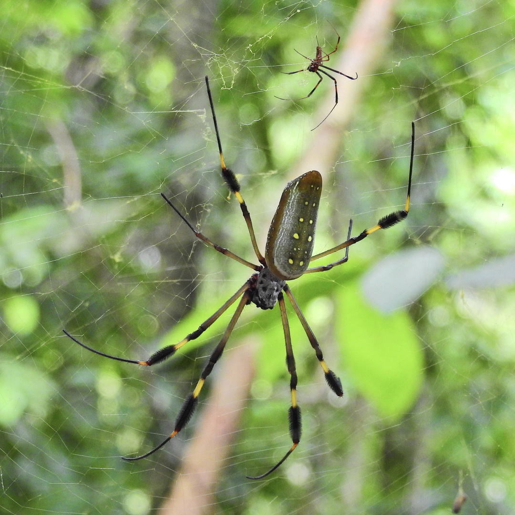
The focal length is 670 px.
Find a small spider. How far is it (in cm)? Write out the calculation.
Position in the image: (315, 69)
Edges: (313, 129), (335, 30)
Size in the image = sqrt((335 - 313)**2 + (129 - 30)**2) = 101 px
True size ~ 2.6 cm
Distance = focal length * true size / size in the image = 670 * 2.6 / 101 = 17.2 cm
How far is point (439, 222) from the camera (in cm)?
22.2
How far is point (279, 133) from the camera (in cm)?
22.2
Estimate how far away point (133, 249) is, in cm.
20.4
